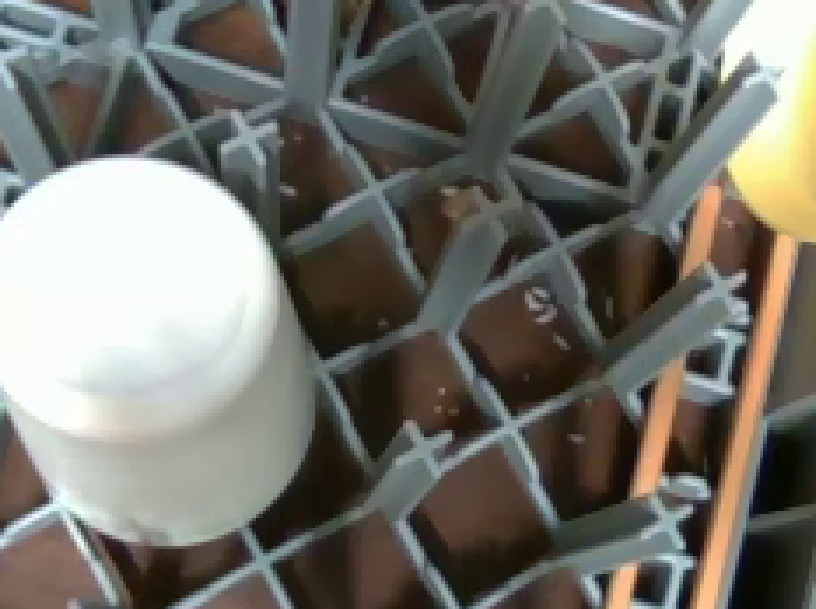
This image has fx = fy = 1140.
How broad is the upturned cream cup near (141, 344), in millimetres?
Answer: 56 millimetres.
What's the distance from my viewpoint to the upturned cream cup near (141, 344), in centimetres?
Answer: 21.0 centimetres.
